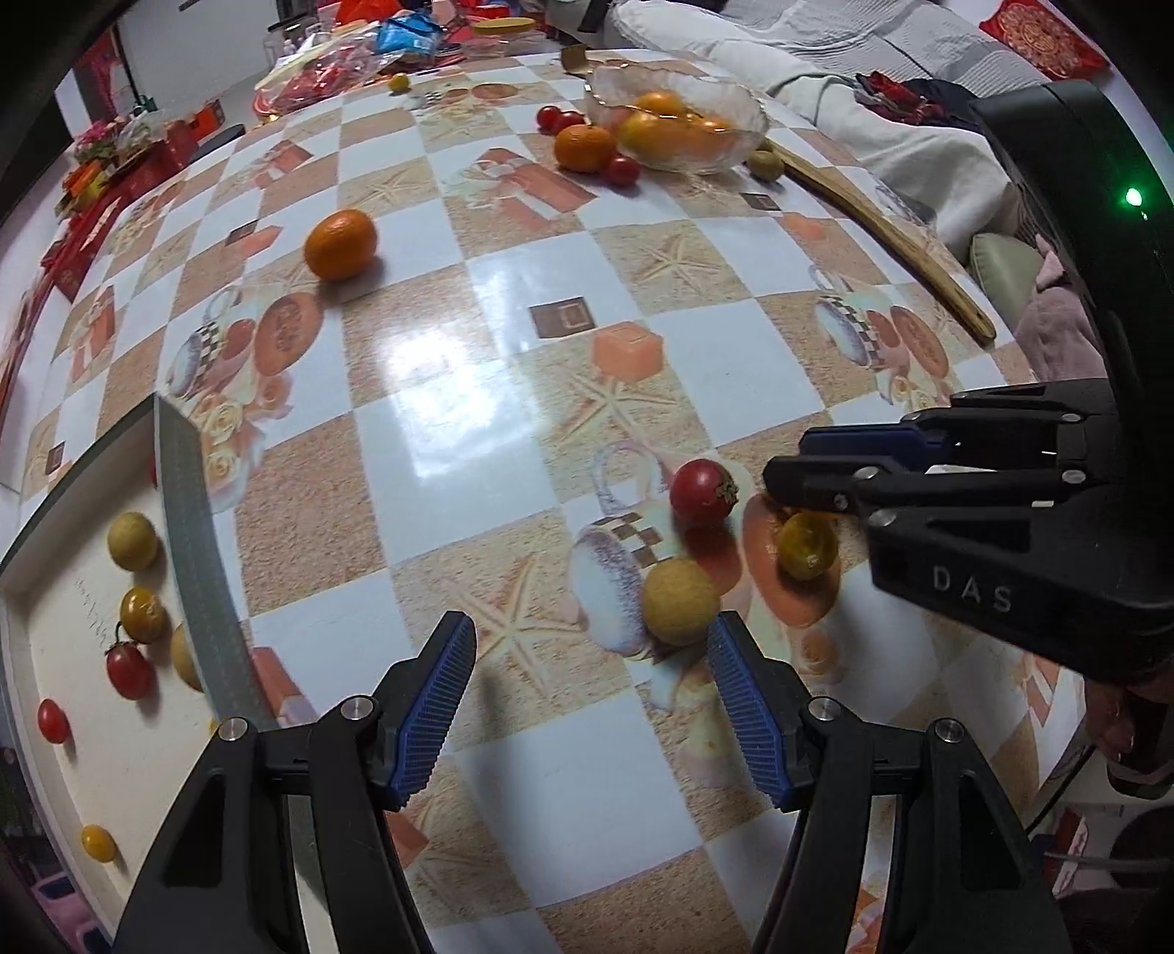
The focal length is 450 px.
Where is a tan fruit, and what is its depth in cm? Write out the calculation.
Position in the image: (679, 602)
Opposite edges: (655, 638), (699, 566)
Span in the image = √((699 - 655)² + (638 - 566)²) = 84 px
Physical span ≈ 2.6 cm
Distance from the camera = focal length · physical span / span in the image = 450 · 2.6 / 84 = 13.9 cm
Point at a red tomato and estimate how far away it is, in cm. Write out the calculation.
Position in the image: (701, 492)
Opposite edges: (695, 458), (711, 529)
Span in the image = √((711 - 695)² + (529 - 458)²) = 73 px
Physical span ≈ 2.4 cm
Distance from the camera = focal length · physical span / span in the image = 450 · 2.4 / 73 = 14.8 cm
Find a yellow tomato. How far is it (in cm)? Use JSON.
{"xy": [806, 545], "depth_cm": 14.5}
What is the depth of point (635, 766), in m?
0.130
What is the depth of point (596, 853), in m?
0.118
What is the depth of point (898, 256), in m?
0.237
